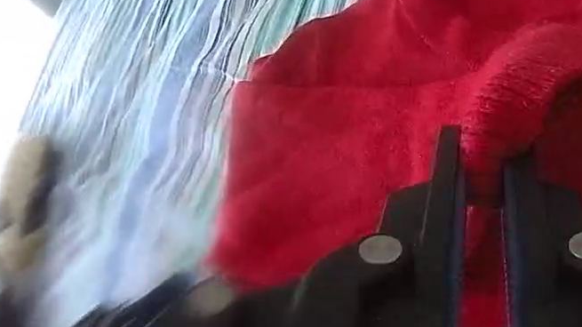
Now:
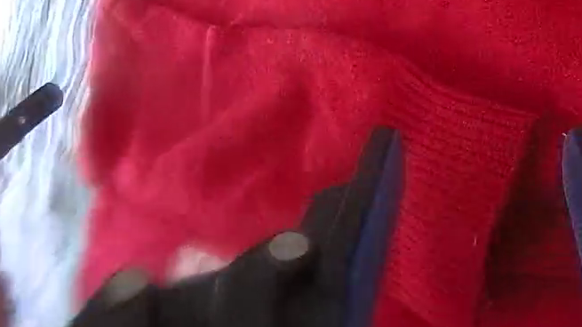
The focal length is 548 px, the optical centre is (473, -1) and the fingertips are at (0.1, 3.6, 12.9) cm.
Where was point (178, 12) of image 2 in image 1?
[339, 124]
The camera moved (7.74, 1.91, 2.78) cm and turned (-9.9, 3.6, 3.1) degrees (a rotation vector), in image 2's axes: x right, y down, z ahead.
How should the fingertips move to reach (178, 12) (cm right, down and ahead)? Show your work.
In image 1: (339, 124)
Lens distortion: too large to triangulate
Depth ≈ 26.6 cm
Right of the camera ≈ -16.0 cm
Down from the camera ≈ 0.7 cm
From the fingertips = (right, down, depth) − fingertips = (-16.0, 0.7, 26.6) − (0.1, 3.6, 12.9) = (-16.1, -2.9, 13.7) cm
Between the fingers? no
